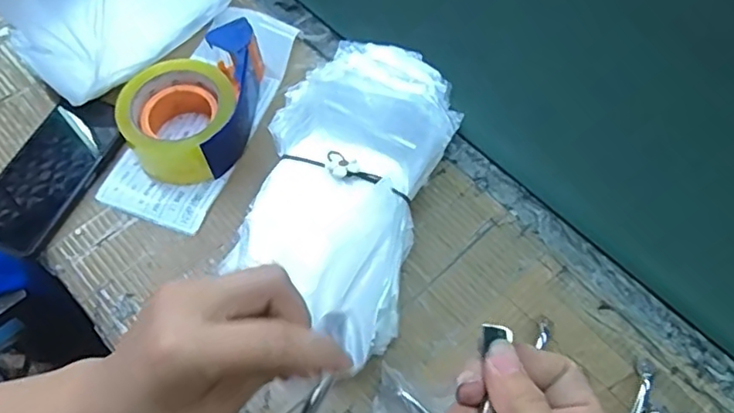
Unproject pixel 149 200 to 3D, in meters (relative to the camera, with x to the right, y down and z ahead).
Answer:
(-0.196, -0.005, 0.542)

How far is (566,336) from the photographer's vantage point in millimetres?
487

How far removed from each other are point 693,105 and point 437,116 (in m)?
0.380

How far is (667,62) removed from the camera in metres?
0.707

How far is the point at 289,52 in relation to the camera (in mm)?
614

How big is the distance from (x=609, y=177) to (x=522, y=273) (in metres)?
0.261

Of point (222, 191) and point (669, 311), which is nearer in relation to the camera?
point (669, 311)

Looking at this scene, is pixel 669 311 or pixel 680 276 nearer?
pixel 669 311

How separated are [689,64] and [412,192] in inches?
16.40

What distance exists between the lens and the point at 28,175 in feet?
1.801

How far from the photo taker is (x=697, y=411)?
458mm

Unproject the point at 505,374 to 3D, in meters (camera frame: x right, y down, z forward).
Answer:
(0.061, 0.074, 0.265)

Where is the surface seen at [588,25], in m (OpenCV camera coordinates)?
(0.276, -0.225, 0.749)

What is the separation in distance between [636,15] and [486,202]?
1.210 feet

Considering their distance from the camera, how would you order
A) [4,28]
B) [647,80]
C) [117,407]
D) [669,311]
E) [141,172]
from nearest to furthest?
[117,407] → [669,311] → [141,172] → [4,28] → [647,80]

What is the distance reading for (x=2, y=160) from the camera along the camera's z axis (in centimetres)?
57.2

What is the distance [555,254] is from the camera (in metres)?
0.524

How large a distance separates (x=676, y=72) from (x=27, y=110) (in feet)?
2.314

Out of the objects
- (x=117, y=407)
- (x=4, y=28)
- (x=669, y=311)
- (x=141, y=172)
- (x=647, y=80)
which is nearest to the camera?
(x=117, y=407)

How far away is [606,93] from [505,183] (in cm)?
25.0

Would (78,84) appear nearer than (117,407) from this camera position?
No

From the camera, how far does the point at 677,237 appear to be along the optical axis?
677 millimetres

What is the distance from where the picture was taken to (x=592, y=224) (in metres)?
0.703
